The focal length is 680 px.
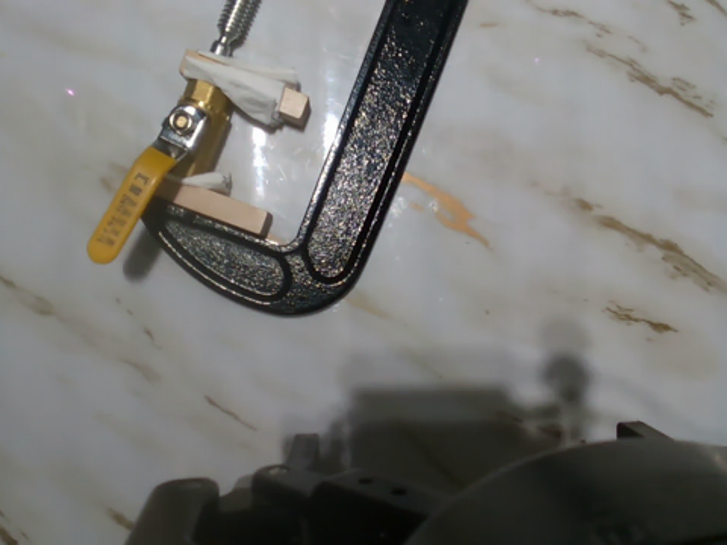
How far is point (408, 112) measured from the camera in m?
0.41

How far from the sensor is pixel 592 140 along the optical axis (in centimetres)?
42.8

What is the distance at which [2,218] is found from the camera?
1.383 feet

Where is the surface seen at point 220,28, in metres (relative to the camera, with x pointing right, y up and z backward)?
(-0.085, 0.145, -0.406)

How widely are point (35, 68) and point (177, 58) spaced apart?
0.09 m

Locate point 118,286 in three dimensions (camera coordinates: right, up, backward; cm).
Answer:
(-15.3, -0.9, -42.4)

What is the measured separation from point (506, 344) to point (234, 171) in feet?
0.66

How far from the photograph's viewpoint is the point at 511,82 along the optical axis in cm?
42.6

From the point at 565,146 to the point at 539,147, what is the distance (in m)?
0.02

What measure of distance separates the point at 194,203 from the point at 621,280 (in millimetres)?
265

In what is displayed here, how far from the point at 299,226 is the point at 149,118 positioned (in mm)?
114

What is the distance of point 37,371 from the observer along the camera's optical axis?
1.392 feet

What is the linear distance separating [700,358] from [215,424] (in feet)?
1.00

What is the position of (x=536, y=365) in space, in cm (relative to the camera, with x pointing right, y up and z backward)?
(10.8, -5.8, -43.2)

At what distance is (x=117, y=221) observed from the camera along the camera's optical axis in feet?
1.17

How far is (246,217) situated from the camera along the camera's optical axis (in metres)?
0.40

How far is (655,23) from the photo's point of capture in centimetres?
42.7

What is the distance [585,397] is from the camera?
0.43 metres
